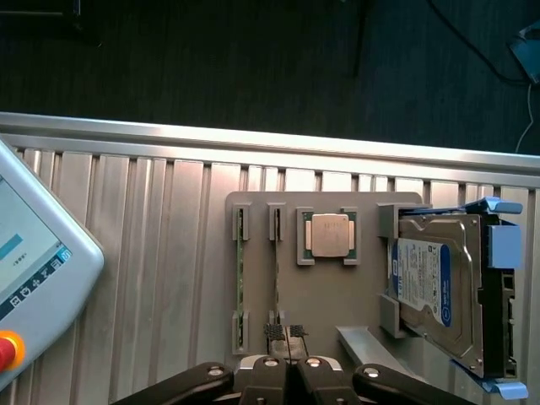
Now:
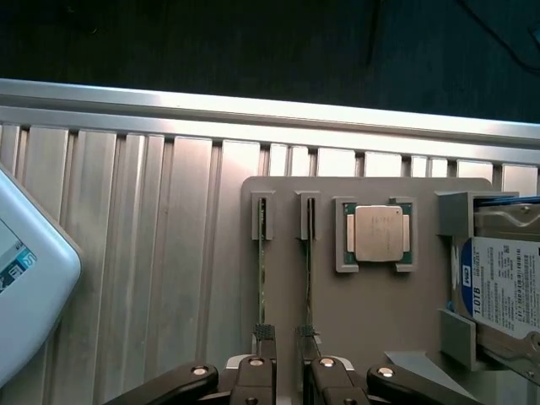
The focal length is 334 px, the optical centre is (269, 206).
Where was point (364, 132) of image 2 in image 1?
[323, 156]
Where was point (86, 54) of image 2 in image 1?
[92, 66]
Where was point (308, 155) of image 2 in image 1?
[278, 174]
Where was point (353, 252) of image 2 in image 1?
[311, 250]
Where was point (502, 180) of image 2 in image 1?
[431, 193]
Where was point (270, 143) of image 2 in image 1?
[248, 165]
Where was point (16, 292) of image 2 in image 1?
[56, 280]
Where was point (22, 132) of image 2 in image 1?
[56, 156]
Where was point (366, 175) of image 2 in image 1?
[323, 189]
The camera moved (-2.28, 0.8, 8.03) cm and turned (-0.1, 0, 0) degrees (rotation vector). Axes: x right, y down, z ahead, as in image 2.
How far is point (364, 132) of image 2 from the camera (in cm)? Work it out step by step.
In image 1: (323, 156)
Lens distortion: small
With the camera's turn undone = (323, 156) rotated by (0.1, 0, 0) degrees = (323, 155)
Parallax in x = 323 - 364 = -41 px
Pixels from centre = 323 - 269 = 54 px
Depth = (focal length * move right - pixels from centre * move ahead) / parallax = (334 * (-2.28) - 54 * 8.03) / (-41) = (-761.52 - 433.62) / (-41) = -1195.14 / (-41) = 29.1 cm
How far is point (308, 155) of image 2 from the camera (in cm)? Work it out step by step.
In image 1: (278, 174)
Lens distortion: small
With the camera's turn undone = (278, 174) rotated by (0.1, 0, 0) degrees = (278, 173)
Parallax in x = 278 - 308 = -30 px
Pixels from centre = 278 - 269 = 9 px
Depth = (focal length * move right - pixels from centre * move ahead) / parallax = (334 * (-2.28) - 9 * 8.03) / (-30) = (-761.52 - 72.27) / (-30) = -833.79 / (-30) = 27.8 cm
